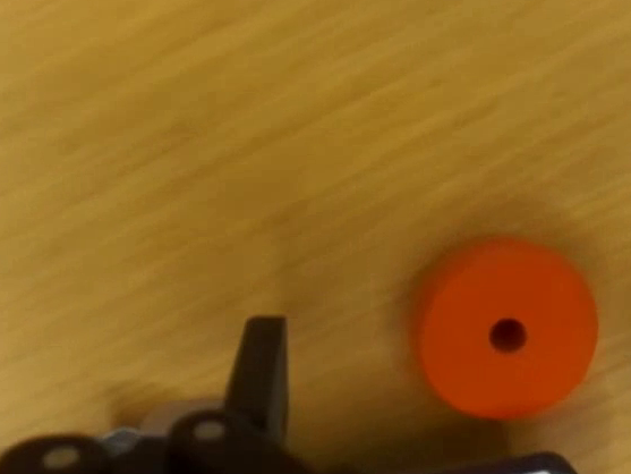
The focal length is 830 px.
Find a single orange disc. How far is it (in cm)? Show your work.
Pixel: (467, 352)
Edges: (409, 328), (598, 328)
Size in the image = 598 - 409 = 189 px
Physical size ≈ 3.8 cm
Distance from the camera = focal length * physical size / size in the image = 830 * 3.8 / 189 = 16.7 cm
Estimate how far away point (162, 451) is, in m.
0.11
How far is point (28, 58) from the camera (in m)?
0.15
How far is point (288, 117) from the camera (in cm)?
15.8
